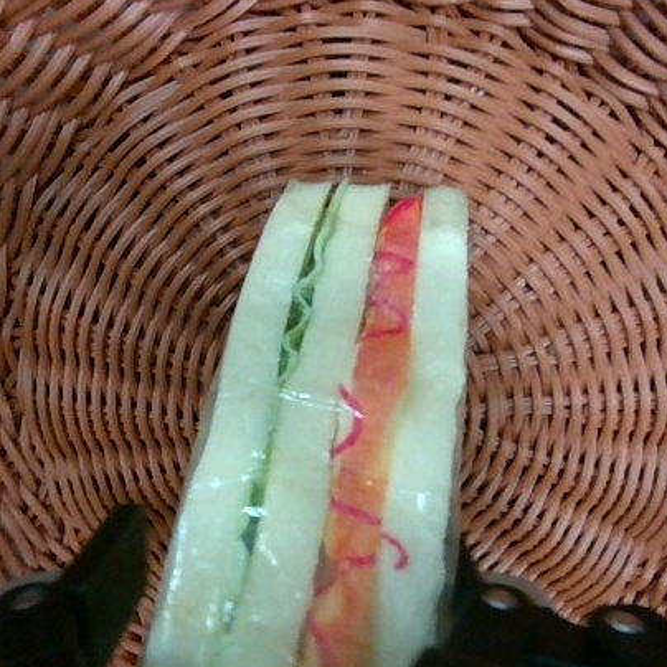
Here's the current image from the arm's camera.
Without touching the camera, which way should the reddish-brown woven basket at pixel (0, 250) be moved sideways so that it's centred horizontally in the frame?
Right
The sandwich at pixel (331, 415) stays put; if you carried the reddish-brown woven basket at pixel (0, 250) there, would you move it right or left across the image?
Right
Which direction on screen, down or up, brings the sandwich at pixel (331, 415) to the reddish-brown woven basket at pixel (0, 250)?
Up
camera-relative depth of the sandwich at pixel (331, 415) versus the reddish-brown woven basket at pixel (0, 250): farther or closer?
Closer
